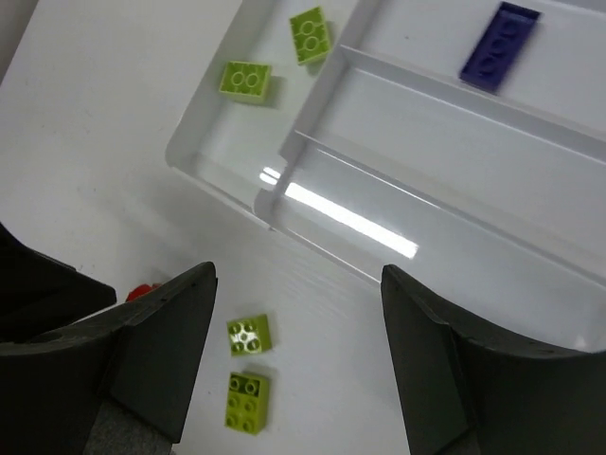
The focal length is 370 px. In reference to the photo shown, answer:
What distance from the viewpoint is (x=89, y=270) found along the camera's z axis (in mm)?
417

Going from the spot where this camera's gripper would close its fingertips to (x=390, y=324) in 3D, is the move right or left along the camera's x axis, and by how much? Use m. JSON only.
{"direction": "right", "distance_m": 0.034}

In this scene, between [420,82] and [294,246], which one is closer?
[420,82]

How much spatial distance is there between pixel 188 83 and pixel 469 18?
27.9cm

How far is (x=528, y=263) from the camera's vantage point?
27.1 centimetres

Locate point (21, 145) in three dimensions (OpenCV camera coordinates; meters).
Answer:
(-0.377, -0.103, 0.478)

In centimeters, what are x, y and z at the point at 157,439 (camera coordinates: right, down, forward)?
(-4.0, 5.5, 9.5)

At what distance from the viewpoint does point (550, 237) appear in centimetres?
26.8

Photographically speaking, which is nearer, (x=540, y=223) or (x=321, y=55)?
(x=540, y=223)

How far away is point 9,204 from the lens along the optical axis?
47.3 centimetres

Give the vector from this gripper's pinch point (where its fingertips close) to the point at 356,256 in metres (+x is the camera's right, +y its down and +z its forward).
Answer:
(0.044, 0.008, 0.165)

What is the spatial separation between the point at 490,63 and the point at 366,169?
12.4cm

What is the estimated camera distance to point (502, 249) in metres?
0.278

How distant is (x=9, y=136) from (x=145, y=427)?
1.842 feet

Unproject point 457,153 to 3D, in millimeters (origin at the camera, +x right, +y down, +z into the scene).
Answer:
(117, -57, 296)

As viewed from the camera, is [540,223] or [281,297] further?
[281,297]

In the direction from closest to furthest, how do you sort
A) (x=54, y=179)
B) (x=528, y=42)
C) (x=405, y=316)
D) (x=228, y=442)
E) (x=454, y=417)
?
(x=454, y=417), (x=405, y=316), (x=528, y=42), (x=228, y=442), (x=54, y=179)

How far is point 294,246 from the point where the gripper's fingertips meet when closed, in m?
0.189

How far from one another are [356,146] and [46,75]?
0.429 m

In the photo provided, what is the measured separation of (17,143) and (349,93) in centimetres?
44.4

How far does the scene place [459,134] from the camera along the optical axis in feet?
0.974

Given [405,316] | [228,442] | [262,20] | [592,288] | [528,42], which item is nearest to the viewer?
[405,316]

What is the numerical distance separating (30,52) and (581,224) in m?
0.653

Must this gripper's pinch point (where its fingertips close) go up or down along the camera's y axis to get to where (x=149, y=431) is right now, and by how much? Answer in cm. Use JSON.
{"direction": "down", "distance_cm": 3.2}

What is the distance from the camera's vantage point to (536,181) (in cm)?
27.5

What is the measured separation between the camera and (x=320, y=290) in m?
0.325

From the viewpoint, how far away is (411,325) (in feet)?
0.336
